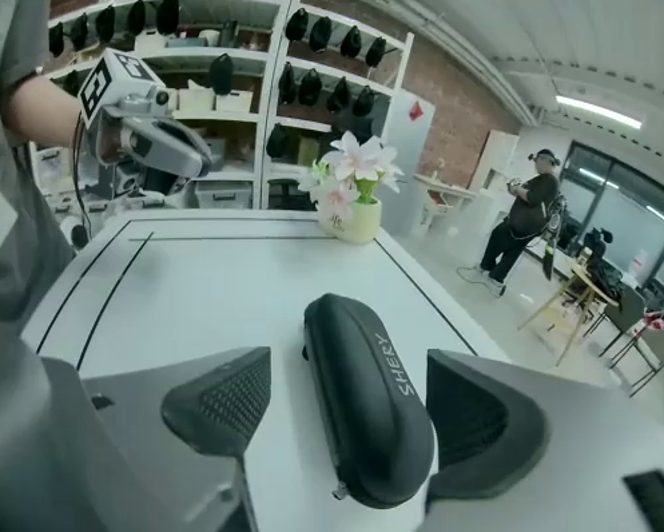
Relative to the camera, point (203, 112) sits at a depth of 3.3 ft.
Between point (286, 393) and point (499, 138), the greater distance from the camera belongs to point (499, 138).
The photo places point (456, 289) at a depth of 6.1 ft.
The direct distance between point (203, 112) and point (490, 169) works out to 13.5 ft.
